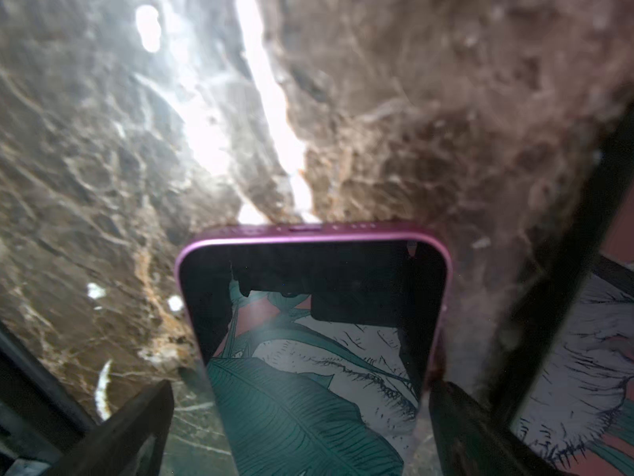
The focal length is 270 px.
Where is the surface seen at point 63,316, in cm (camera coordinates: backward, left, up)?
(-8.5, 8.8, -2.5)

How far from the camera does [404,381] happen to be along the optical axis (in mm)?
93

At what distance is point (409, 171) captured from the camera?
0.063m

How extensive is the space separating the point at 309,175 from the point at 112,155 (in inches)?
1.88

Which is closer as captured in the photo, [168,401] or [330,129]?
[330,129]

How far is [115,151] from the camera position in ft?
0.199

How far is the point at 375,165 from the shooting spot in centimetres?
6.2

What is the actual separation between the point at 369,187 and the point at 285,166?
0.067 feet

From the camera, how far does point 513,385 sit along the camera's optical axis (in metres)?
0.091

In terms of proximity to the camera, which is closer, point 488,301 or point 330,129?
point 330,129

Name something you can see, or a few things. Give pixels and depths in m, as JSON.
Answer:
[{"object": "pink phone", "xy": [312, 329], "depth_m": 0.080}]

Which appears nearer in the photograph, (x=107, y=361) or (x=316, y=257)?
(x=316, y=257)

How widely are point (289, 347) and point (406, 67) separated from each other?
0.246 ft

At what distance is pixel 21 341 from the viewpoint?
91 millimetres

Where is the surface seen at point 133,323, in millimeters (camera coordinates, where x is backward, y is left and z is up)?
(-86, 63, -27)

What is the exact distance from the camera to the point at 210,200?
66 millimetres

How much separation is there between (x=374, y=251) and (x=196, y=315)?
54 mm

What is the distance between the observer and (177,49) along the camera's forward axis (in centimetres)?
5.2
